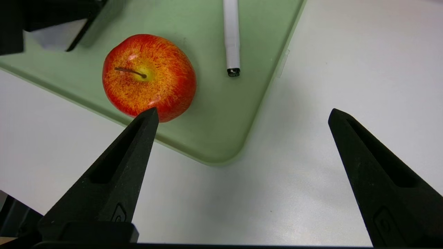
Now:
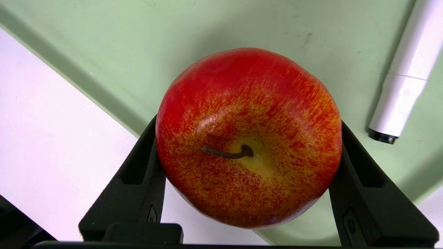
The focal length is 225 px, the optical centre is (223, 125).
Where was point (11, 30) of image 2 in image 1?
[32, 85]
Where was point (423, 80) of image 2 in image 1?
[236, 37]
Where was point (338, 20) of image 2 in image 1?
[195, 28]
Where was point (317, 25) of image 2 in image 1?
[187, 33]
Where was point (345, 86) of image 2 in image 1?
[210, 56]
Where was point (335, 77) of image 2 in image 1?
[203, 53]
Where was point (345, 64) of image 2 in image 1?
[206, 46]
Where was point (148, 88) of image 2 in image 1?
hidden
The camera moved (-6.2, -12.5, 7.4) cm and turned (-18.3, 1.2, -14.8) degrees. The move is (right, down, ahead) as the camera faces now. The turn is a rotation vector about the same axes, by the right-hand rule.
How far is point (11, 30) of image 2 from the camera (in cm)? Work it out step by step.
In image 1: (32, 85)
Lens distortion: small
With the camera's turn undone = (32, 85) rotated by (18.3, -1.2, 14.8) degrees = (21, -58)
Shift in y = -58 - 30 = -88 px
Pixels from centre = -58 - 125 = -183 px
Depth = (focal length × move down - pixels from centre × move ahead) / shift = (225 × (-12.5) - (-183) × 7.4) / (-88) = (-2812.5 - (-1354.2)) / (-88) = -1458.3 / (-88) = 16.6 cm
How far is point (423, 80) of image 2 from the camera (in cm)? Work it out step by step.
In image 1: (236, 37)
Lens distortion: small
With the camera's turn undone = (236, 37) rotated by (18.3, -1.2, 14.8) degrees = (270, -53)
Shift in x = 270 - 423 = -153 px
Pixels from centre = 270 - 223 = 47 px
Depth = (focal length × move right - pixels from centre × move ahead) / shift = (225 × (-6.2) - 47 × 7.4) / (-153) = (-1395 - 347.8) / (-153) = -1742.8 / (-153) = 11.4 cm
